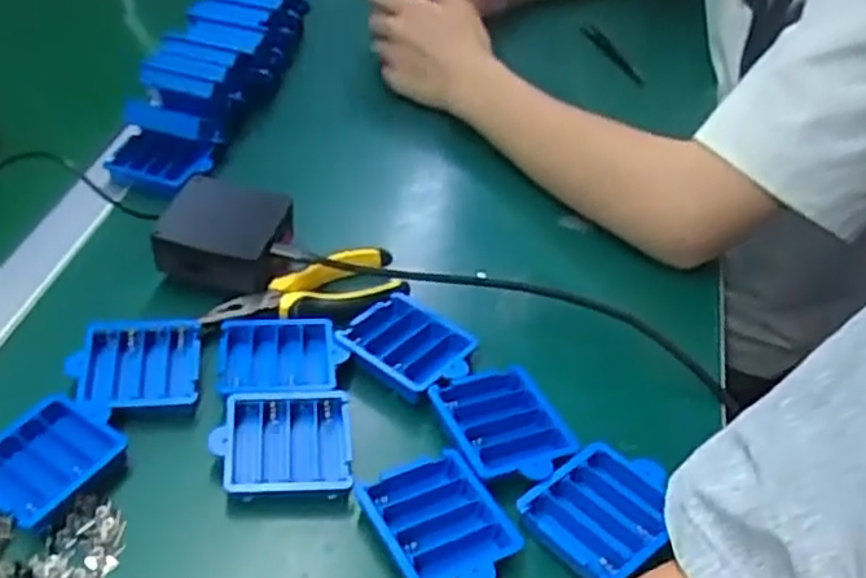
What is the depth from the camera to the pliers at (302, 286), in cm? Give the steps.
Opposite edges: (204, 326), (390, 252)
True size across the view ≈ 13.4 cm
Apparent size = √((390 - 204)² + (326 - 252)²) = 200 px
Focal length ≈ 790 px
Distance = focal length · true size / apparent size = 790 · 13.4 / 200 = 52.9 cm
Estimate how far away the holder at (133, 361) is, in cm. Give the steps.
Opposite edges: (65, 366), (200, 366)
True size across the view ≈ 8.3 cm
Apparent size = 200 - 65 = 135 px
Distance = focal length · true size / apparent size = 790 · 8.3 / 135 = 48.6 cm
